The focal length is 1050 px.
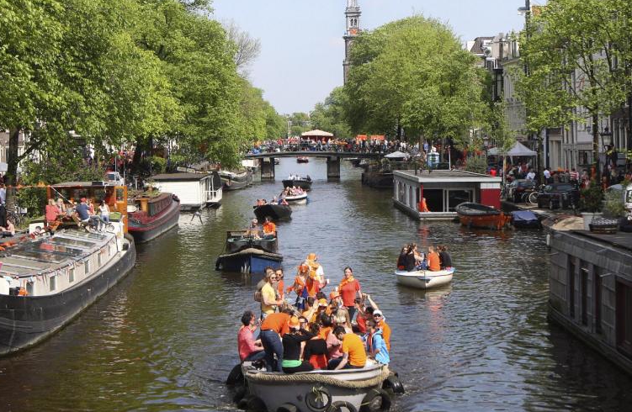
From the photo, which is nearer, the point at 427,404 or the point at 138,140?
the point at 427,404

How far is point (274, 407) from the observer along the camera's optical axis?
70.7 ft

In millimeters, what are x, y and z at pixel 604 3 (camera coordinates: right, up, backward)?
(13650, 9571, -49735)

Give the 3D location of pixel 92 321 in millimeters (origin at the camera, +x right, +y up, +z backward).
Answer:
(-6949, -3605, -32888)

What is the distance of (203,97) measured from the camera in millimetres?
79463

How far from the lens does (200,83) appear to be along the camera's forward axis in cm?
7820

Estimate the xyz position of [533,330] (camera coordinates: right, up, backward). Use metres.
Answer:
(6.34, -3.63, -30.85)

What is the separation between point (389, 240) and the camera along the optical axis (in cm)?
5512

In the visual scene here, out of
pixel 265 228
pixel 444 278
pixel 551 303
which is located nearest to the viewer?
pixel 551 303

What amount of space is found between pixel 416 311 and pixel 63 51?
17181 millimetres

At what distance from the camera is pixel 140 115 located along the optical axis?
47.4 m

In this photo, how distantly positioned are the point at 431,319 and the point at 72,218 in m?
18.9

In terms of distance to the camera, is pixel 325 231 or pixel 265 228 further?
pixel 325 231

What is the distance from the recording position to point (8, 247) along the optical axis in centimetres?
3317

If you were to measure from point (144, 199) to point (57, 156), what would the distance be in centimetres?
1494

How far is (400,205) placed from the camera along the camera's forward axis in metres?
77.2

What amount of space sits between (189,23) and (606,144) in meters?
31.6

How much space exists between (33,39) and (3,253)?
7078 millimetres

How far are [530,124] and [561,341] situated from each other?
26462mm

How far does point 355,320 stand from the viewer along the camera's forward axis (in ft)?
87.5

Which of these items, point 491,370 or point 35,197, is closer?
point 491,370

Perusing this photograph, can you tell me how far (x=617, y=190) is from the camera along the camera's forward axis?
4959 centimetres

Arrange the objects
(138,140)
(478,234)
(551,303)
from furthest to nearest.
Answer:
(138,140) > (478,234) > (551,303)
